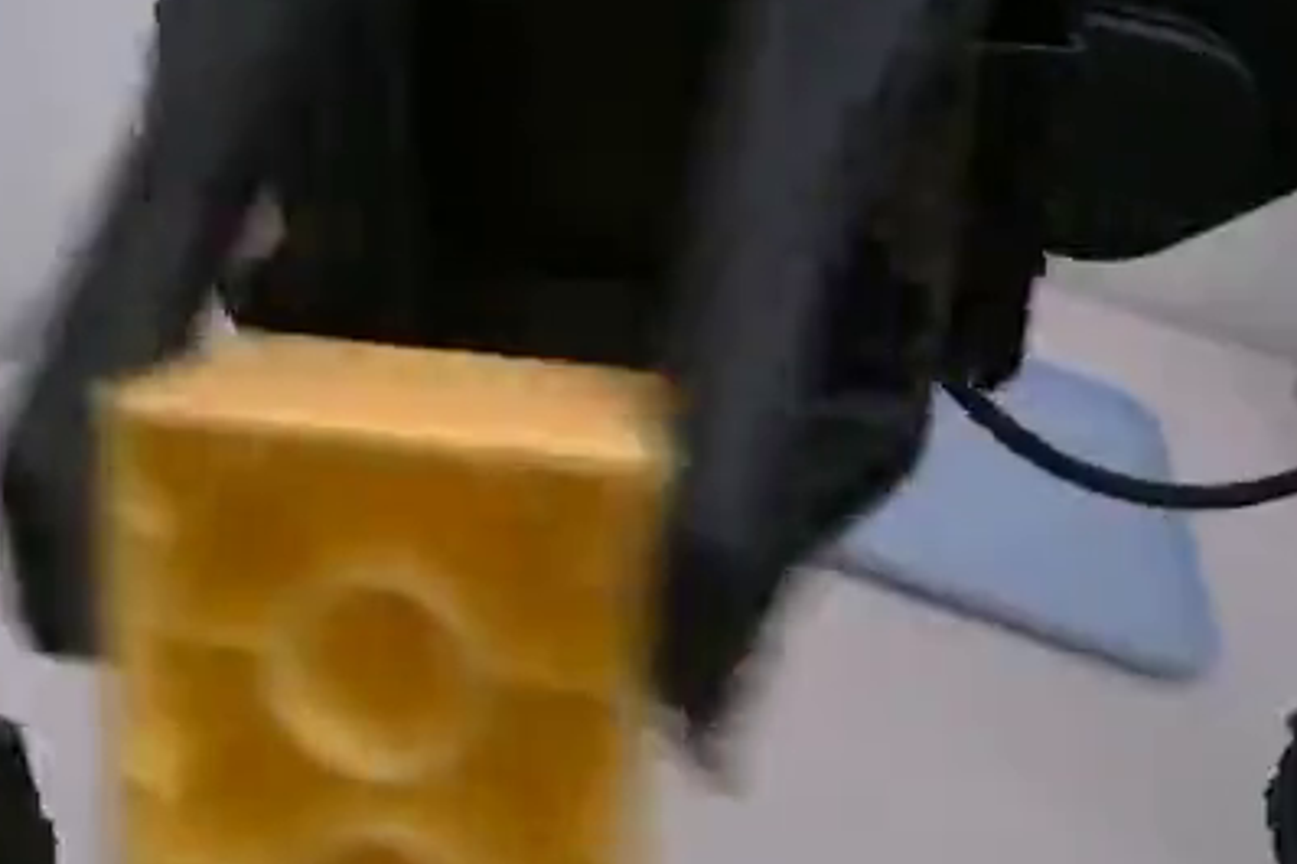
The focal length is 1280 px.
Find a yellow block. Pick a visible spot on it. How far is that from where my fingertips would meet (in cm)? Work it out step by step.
Where the fingertips would meet: pixel (663, 784), depth ≈ 9.5 cm
Yellow block: pixel (379, 552), depth ≈ 7.0 cm
Ahead = object depth − fingertip depth = 7.0 − 9.5 = -2.5 cm
Right of the fingertips ≈ -1.6 cm
Down from the fingertips ≈ -2.2 cm
Total distance = √(ahead² + right² + down²) = √((-2.5)² + (-1.6)² + (-2.2)²) = 3.7 cm
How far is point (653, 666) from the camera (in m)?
0.07
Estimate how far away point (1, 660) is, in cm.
40.9
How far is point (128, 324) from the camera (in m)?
0.08
